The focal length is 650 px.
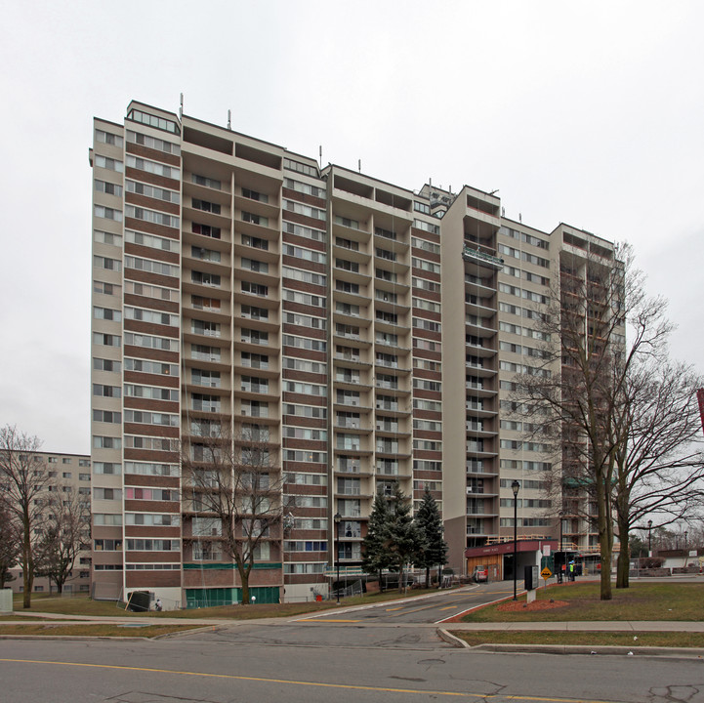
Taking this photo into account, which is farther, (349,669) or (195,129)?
(195,129)

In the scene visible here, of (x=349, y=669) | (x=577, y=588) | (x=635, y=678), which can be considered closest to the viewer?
(x=635, y=678)

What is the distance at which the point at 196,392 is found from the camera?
62.4m

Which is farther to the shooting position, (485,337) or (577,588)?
(485,337)

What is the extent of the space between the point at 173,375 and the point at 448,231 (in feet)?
128

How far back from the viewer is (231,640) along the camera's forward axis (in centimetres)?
2117

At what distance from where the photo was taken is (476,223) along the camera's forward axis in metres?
78.4

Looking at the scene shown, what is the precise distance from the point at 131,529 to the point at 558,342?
1566 inches

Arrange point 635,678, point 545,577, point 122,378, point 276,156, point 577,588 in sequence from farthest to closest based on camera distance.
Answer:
point 276,156 > point 122,378 > point 577,588 > point 545,577 > point 635,678

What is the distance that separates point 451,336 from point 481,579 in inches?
1146

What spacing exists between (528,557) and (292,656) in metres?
56.1

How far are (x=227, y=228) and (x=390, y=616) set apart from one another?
47.4 meters

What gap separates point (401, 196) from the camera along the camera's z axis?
7750 centimetres

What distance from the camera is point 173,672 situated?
44.3 feet

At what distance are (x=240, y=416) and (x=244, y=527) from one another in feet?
40.7

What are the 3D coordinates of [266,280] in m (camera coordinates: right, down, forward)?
(-8.96, -7.38, 67.44)

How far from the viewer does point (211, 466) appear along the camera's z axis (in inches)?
1896

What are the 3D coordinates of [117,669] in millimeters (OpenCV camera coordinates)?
(-5166, 7006, 14258)

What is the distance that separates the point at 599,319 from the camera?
28.1m

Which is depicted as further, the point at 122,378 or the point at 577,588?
the point at 122,378

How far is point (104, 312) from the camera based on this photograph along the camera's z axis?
5762 cm

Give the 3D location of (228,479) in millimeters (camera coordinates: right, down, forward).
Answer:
(-9458, 9870, 49719)

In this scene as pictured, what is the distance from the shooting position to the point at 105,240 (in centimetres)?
5894
